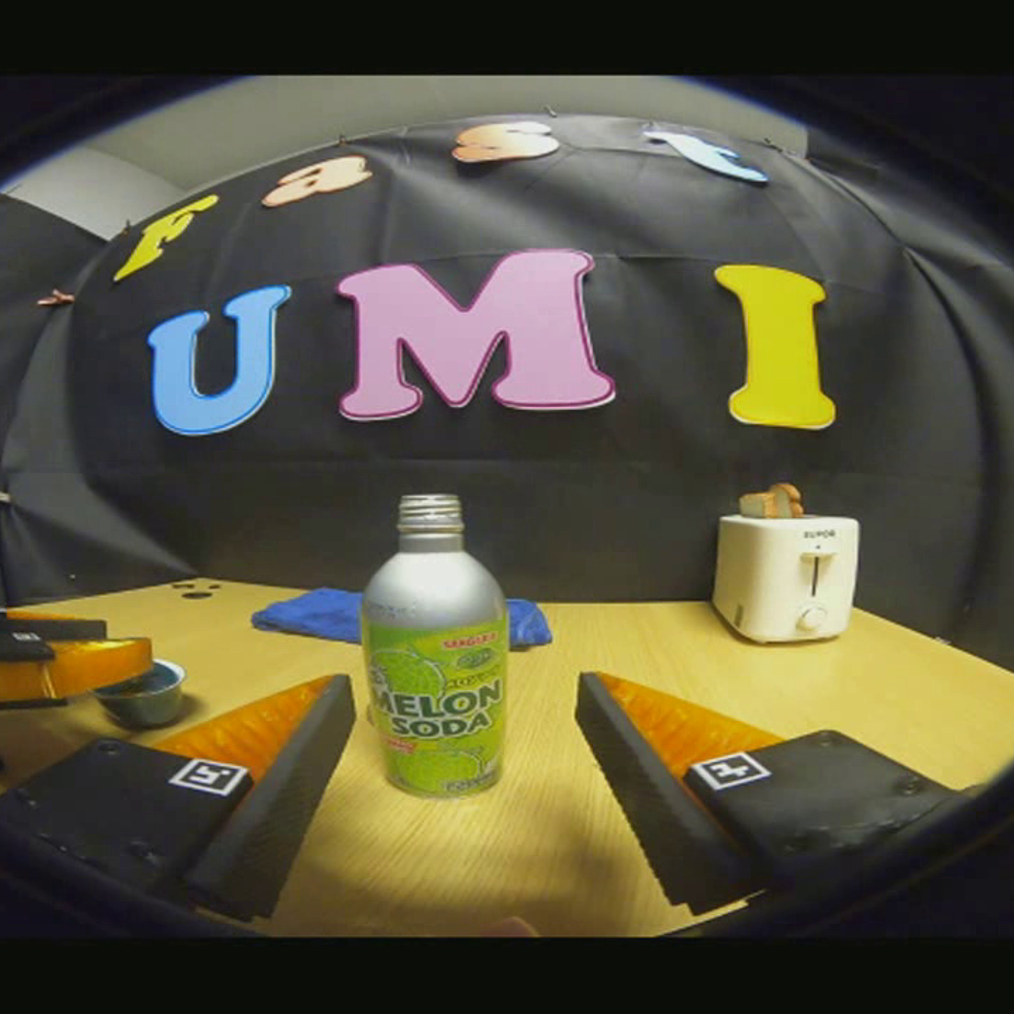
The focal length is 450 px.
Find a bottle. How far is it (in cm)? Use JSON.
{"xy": [435, 607], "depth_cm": 19.0}
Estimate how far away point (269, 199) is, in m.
0.577
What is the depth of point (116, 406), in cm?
66.1
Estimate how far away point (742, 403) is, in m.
0.541
